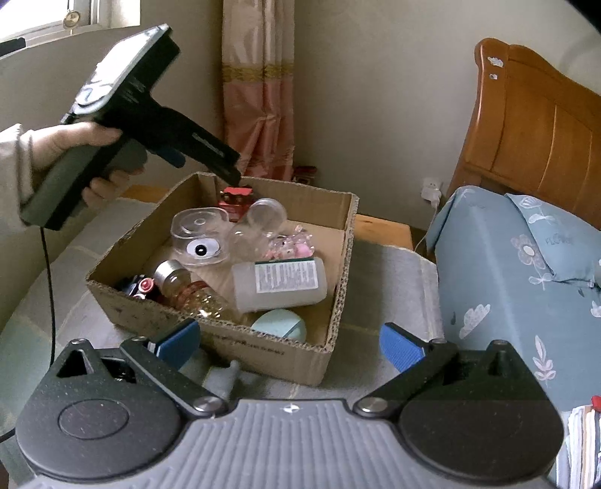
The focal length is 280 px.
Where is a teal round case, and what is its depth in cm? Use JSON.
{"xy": [280, 325], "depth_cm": 25.9}
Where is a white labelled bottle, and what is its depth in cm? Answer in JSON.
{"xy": [280, 280], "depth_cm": 24.8}
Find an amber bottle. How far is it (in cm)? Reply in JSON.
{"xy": [188, 290], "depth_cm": 26.0}
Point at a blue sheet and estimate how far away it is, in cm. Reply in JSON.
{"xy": [526, 293], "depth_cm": 49.9}
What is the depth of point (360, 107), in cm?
100.6
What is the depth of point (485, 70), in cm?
64.7
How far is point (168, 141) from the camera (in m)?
0.191
